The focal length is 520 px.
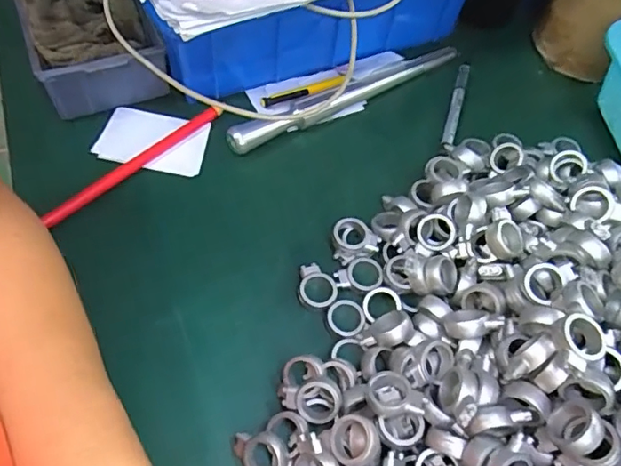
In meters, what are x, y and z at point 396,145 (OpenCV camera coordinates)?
(0.072, -0.073, 0.433)

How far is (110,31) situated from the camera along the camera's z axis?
40.3 cm

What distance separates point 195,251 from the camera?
37.3 centimetres

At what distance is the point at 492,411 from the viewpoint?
0.913 ft

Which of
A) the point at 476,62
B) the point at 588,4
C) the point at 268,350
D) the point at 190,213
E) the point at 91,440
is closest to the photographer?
the point at 91,440

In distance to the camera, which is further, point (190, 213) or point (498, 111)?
point (498, 111)

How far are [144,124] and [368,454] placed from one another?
0.31 meters

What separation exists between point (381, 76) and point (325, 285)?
0.21 meters

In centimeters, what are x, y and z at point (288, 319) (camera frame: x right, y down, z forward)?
(-1.5, 5.9, 35.5)

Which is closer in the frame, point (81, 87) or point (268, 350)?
point (268, 350)

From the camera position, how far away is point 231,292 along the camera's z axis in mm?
362

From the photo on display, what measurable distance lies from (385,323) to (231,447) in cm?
12.1

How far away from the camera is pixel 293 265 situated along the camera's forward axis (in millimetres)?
372

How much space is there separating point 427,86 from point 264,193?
0.19 m

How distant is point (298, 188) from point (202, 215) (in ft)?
0.25

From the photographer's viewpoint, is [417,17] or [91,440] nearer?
[91,440]

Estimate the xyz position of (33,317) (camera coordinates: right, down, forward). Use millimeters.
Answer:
(-130, 39, 245)

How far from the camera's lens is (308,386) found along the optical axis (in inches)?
12.00

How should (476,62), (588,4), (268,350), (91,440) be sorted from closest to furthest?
(91,440)
(268,350)
(588,4)
(476,62)

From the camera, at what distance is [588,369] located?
26.7 cm

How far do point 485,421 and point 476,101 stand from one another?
0.29 metres

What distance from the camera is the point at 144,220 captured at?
1.254 ft

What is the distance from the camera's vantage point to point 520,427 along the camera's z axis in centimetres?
27.3
